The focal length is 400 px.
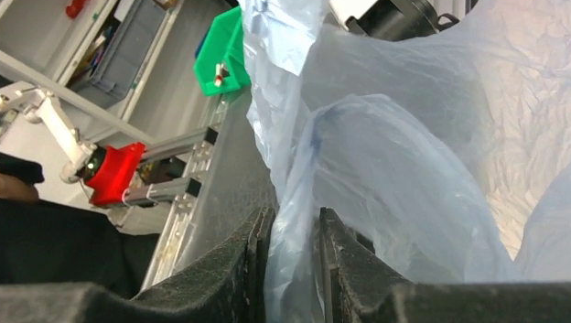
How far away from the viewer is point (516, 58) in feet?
1.441

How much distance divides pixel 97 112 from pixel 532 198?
6.122 ft

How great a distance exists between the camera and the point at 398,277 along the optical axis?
78mm

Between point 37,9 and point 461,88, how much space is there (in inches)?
90.22

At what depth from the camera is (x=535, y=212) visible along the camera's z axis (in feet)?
1.188

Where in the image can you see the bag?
(396, 170)

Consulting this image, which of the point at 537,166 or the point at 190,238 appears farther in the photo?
the point at 190,238

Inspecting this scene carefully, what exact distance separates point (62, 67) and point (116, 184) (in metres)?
1.188

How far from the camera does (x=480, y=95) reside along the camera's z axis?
1.403 ft

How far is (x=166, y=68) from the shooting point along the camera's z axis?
2480 millimetres

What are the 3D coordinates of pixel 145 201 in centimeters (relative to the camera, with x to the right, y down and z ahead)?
(-30.5, 8.9, 89.0)

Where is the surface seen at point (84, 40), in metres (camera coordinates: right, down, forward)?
(-0.927, -0.559, 1.890)

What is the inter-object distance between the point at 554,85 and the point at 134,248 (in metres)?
0.953

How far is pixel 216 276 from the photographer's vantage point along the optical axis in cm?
8.3

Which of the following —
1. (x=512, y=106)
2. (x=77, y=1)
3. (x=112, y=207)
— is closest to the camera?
(x=512, y=106)

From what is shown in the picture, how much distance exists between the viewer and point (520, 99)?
1.380ft

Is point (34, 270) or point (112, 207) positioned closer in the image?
point (34, 270)

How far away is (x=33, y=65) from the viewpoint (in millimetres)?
2051
